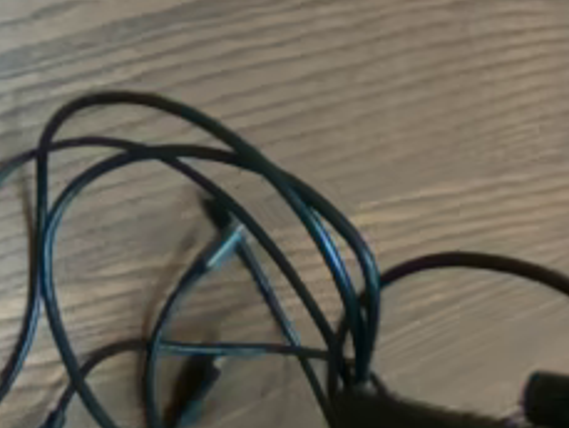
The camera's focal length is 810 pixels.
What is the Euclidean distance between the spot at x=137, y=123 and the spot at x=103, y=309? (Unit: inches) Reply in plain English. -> My estimate is 3.5 in.
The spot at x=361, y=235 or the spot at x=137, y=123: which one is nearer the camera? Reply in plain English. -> It looks like the spot at x=137, y=123 is nearer.
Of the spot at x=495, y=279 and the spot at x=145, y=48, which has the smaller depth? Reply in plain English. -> Looks like the spot at x=145, y=48.
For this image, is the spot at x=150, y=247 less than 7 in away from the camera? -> no
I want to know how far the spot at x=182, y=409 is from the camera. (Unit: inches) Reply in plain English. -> Approximately 15.6 in.
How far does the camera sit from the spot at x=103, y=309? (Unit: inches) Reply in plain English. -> Approximately 14.4 in.
